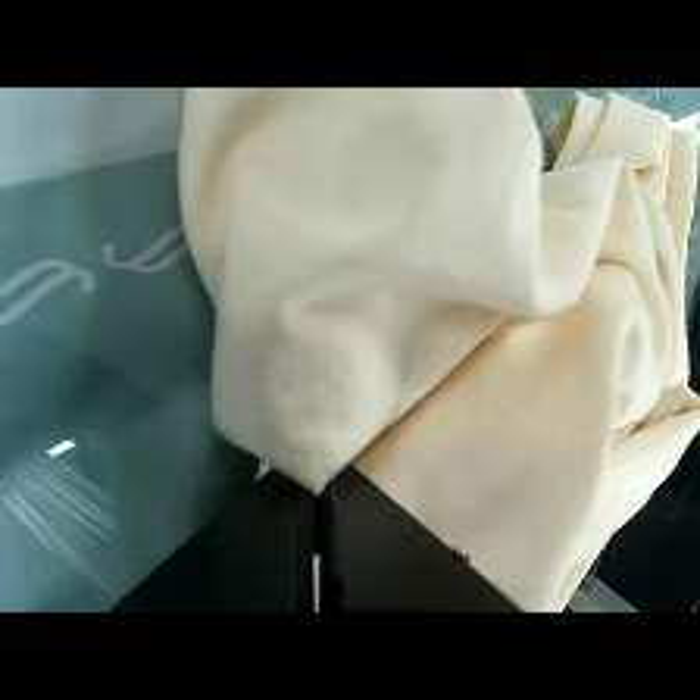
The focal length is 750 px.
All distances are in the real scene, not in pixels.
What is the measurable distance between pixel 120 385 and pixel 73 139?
51mm

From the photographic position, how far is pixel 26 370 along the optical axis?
5.45 inches

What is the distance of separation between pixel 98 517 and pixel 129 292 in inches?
2.01

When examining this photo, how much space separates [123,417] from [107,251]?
0.037m

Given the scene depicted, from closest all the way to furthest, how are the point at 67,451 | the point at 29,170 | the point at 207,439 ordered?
the point at 29,170, the point at 67,451, the point at 207,439

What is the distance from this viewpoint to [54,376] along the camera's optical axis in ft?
0.471

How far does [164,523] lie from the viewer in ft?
0.597

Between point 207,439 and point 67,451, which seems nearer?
point 67,451

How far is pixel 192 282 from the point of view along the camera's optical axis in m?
0.163

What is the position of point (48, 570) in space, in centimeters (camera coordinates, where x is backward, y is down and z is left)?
(-15.9, 4.4, 5.9)

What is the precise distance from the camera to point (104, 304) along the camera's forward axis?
0.147m

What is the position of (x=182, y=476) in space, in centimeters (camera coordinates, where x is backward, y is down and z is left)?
(-18.2, 2.8, 3.5)

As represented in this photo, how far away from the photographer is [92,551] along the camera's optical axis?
0.547 ft

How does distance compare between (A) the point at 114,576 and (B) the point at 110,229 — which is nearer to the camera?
(B) the point at 110,229

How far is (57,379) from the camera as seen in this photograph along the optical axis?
0.144 metres

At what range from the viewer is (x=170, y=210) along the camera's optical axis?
0.152 meters

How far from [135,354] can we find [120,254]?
22 mm

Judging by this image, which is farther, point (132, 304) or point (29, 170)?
point (132, 304)

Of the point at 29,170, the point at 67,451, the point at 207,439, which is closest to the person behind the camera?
the point at 29,170

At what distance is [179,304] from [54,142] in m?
0.045

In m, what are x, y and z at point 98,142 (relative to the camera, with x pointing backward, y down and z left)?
(-0.135, -0.040, 0.041)

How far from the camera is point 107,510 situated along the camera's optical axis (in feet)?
0.545
